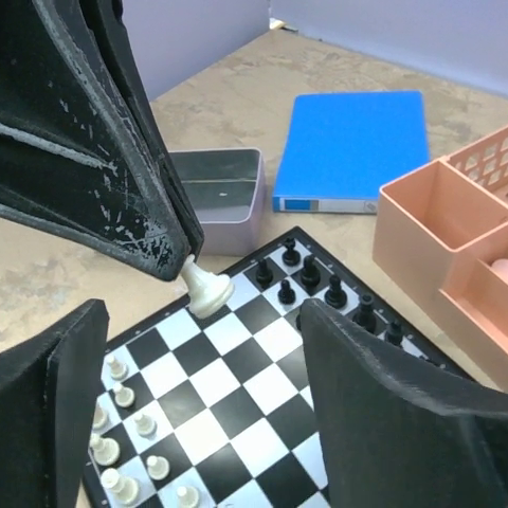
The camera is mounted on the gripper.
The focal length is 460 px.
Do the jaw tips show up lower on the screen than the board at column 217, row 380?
no
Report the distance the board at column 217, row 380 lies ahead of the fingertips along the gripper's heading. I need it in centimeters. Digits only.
7.6
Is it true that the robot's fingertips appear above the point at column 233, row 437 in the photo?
yes
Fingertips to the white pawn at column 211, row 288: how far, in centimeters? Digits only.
1.3
